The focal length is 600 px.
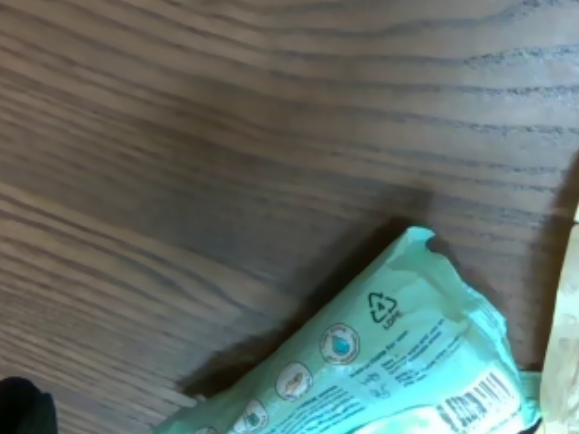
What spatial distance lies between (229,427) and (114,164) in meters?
0.098

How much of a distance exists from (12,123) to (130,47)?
0.053m

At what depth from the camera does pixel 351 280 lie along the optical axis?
0.212m

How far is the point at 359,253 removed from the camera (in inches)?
8.23

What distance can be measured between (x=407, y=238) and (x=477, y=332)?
0.039m

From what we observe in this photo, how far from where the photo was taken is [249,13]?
0.197m

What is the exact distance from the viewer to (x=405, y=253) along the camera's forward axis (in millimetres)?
189

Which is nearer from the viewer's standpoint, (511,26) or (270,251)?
(511,26)

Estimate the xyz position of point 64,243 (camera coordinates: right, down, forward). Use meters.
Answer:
(-0.082, 0.010, 0.228)

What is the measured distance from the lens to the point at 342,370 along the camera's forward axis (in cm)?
18.9

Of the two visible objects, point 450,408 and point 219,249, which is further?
point 219,249

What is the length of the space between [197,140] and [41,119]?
0.187ft

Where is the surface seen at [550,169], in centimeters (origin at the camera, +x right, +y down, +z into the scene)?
(8.6, -1.6, 19.2)

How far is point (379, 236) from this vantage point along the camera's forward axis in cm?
20.7

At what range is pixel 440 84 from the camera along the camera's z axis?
0.192 meters

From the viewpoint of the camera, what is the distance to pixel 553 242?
19.7cm

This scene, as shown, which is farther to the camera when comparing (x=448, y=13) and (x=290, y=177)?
(x=290, y=177)

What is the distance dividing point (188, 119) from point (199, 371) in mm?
94

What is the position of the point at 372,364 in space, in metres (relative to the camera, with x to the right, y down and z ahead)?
(0.026, 0.046, 0.188)

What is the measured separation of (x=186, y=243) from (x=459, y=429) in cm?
11.3

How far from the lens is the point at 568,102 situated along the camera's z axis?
186 mm
